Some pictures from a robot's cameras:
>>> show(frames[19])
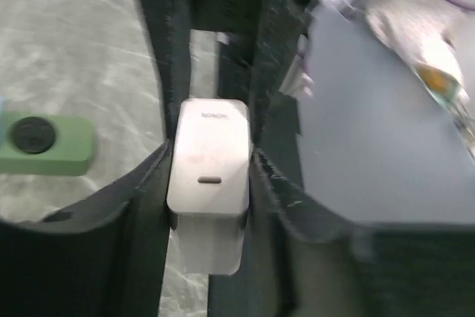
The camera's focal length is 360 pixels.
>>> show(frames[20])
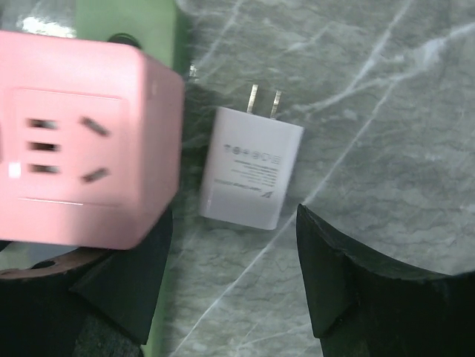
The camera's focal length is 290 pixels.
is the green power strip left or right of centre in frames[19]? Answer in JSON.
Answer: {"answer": "left"}
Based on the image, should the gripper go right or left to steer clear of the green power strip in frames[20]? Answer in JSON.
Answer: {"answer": "right"}
